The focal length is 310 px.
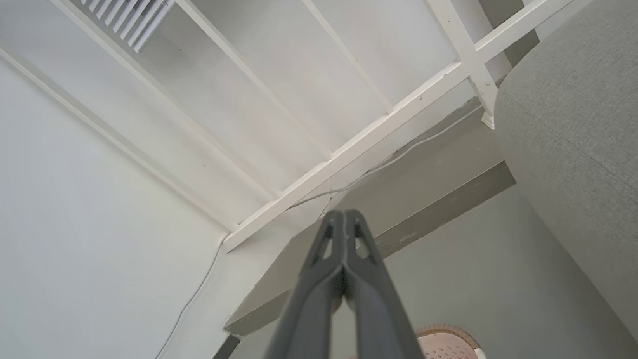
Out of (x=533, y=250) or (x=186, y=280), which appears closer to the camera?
(x=533, y=250)

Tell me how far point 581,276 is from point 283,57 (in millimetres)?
850

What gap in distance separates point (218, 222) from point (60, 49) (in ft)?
1.911

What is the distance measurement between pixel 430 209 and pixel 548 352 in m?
0.345

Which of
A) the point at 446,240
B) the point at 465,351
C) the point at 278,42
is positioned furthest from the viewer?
the point at 278,42

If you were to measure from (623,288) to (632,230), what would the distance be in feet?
0.225

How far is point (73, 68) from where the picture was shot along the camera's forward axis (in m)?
0.781

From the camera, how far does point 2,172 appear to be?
2.329 feet

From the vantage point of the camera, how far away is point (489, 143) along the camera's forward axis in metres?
0.689

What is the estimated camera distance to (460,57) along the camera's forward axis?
0.656 meters

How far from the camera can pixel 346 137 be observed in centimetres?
102.3

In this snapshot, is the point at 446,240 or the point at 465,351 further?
the point at 446,240

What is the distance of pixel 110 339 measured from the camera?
2.670 feet

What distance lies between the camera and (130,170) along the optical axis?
848 mm

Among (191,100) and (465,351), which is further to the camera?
(191,100)

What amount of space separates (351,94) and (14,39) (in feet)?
2.739

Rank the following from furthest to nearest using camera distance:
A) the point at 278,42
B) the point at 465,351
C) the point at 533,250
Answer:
1. the point at 278,42
2. the point at 533,250
3. the point at 465,351

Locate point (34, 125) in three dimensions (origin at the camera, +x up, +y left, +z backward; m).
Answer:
(0.128, 0.671, -0.746)

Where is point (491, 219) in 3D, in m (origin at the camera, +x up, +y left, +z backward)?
(-0.083, -0.359, -0.627)

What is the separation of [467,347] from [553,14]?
64.4cm

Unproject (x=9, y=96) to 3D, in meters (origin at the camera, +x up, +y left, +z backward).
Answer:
(0.193, 0.712, -0.724)

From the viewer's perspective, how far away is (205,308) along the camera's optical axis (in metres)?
0.939

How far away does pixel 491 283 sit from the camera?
0.536m
